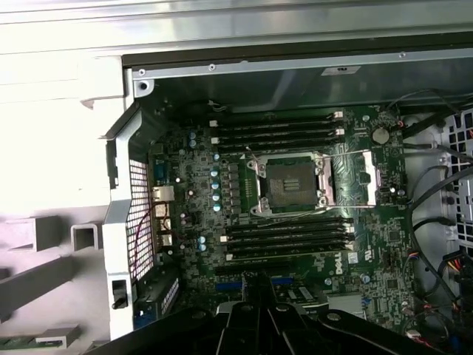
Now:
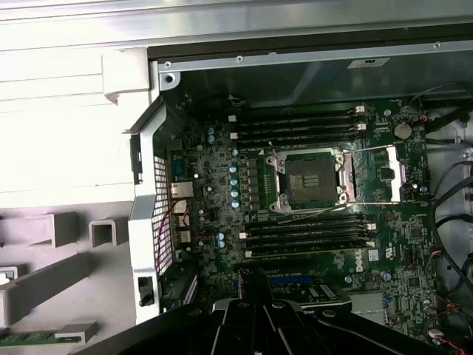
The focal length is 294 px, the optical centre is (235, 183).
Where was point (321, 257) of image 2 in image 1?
[302, 259]
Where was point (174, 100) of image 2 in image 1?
[152, 106]
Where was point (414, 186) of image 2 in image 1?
[392, 189]
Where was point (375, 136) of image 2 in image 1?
[353, 141]
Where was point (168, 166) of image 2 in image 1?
[149, 170]
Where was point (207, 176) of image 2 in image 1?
[189, 180]
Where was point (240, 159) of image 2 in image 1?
[222, 163]
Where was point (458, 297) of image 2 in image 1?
[435, 298]
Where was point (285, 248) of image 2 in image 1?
[266, 251]
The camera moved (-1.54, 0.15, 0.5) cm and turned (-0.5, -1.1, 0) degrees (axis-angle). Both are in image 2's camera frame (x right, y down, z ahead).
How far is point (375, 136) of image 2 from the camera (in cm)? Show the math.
Same point in image 1: (353, 141)
Lens distortion: small
Without the rotation = (353, 141) rotated by (0.5, 1.1, 0) degrees = (360, 138)
Disparity in x = 360 - 375 = -15 px
Pixels from centre = 360 - 235 = 125 px
Depth = (focal length * move right - pixels from centre * move ahead) / disparity = (294 * (-1.54) - 125 * 0.5) / (-15) = (-452.76 - 62.5) / (-15) = -515.26 / (-15) = 34.4 cm
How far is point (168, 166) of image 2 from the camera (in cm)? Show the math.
Same point in image 1: (149, 170)
Lens distortion: small
Without the rotation = (149, 170) rotated by (0.5, 1.1, 0) degrees = (155, 168)
Disparity in x = 155 - 168 = -13 px
Pixels from centre = 155 - 235 = -80 px
Depth = (focal length * move right - pixels from centre * move ahead) / disparity = (294 * (-1.54) - (-80) * 0.5) / (-13) = (-452.76 - (-40)) / (-13) = -412.76 / (-13) = 31.8 cm
